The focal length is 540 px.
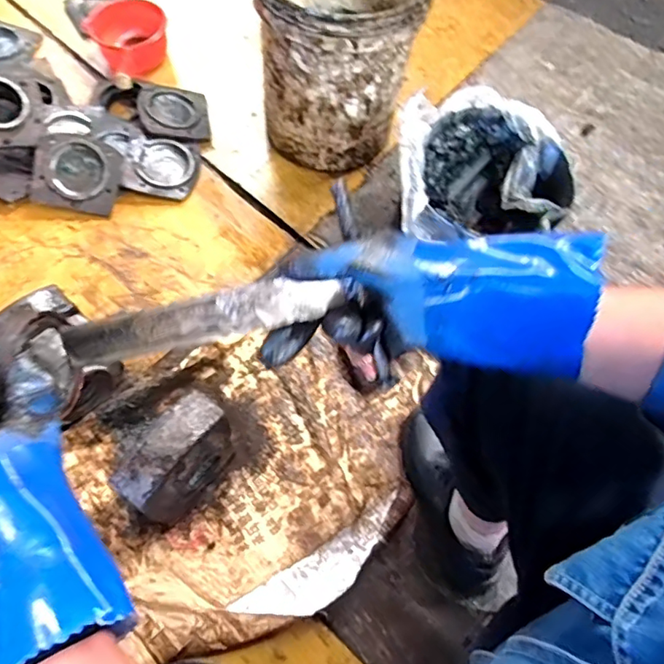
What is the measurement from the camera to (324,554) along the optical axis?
0.771 metres

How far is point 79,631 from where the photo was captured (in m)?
0.268

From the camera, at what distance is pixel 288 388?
0.862 metres

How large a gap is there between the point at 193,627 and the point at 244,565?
0.096 m

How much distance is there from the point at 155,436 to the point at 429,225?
49.4 centimetres

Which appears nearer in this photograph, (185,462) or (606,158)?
(185,462)

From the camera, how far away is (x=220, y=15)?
122.1 centimetres

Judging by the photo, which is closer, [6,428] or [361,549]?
[6,428]

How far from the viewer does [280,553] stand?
762 millimetres

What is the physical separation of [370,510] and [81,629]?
573 mm

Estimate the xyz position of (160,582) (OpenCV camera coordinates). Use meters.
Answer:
(-0.228, 0.333, 0.720)

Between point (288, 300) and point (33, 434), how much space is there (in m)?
0.187

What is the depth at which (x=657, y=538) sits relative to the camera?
284mm

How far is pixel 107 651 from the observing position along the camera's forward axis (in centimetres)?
29.7

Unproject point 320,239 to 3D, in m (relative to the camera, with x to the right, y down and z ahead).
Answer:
(-0.021, -0.166, 0.959)

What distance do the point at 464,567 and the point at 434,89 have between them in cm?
90.3

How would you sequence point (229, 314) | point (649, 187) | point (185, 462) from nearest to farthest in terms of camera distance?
point (229, 314), point (185, 462), point (649, 187)

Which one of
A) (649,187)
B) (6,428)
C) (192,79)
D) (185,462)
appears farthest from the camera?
(192,79)

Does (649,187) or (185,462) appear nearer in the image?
(185,462)

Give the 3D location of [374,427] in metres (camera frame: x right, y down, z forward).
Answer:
(0.065, 0.148, 0.849)

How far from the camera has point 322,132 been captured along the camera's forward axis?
3.077ft

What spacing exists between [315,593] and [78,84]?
1.087 m

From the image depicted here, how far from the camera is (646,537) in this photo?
11.23 inches
